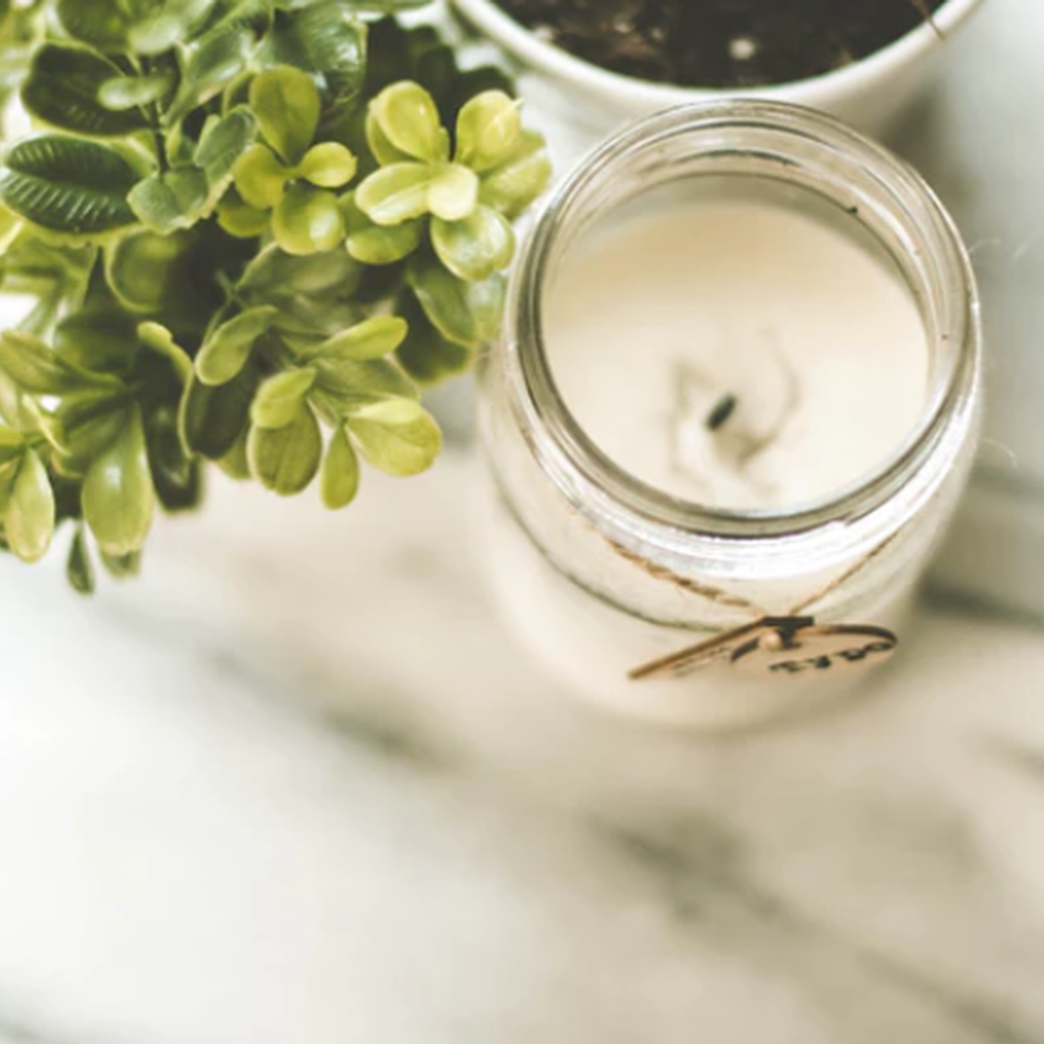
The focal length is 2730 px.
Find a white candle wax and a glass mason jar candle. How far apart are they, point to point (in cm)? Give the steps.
White candle wax: pixel (735, 354), depth ≈ 49.0 cm
Glass mason jar candle: pixel (725, 411), depth ≈ 48.5 cm
Difference across the image ≈ 1.1 cm
Depth difference = 49.0 − 48.5 = 0.5 cm
Total distance = √(difference across the image² + depth difference²) = √(1.1² + 0.5²) = 1.2 cm
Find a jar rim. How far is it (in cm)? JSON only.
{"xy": [915, 261], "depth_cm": 46.5}
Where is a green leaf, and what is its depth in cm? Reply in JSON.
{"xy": [67, 187], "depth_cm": 42.4}
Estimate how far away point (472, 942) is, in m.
0.552
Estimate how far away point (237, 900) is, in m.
0.556
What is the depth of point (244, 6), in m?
0.419
